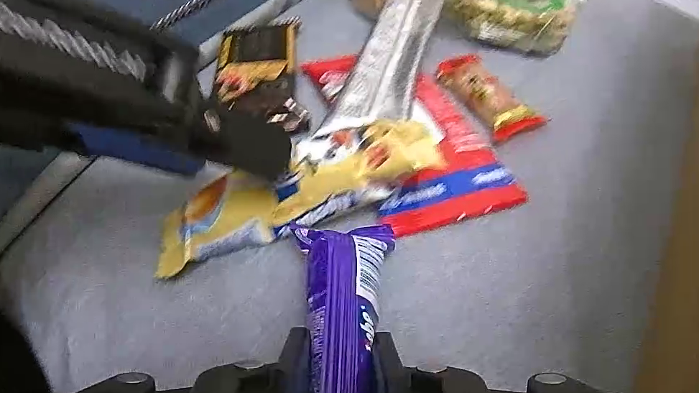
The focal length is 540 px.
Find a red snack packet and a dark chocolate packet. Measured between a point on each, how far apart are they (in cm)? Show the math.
Red snack packet: pixel (473, 187), depth ≈ 22.2 cm
Dark chocolate packet: pixel (257, 58), depth ≈ 28.6 cm
Offset across the image ≈ 12.7 cm
Depth offset = 28.6 - 22.2 = 6.4 cm
Total distance = sqrt(offset across the image^2 + depth offset^2) = sqrt(12.7^2 + 6.4^2) = 14.2 cm
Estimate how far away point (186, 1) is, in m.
0.298
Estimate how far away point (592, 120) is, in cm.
26.1
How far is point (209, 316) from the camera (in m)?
0.193
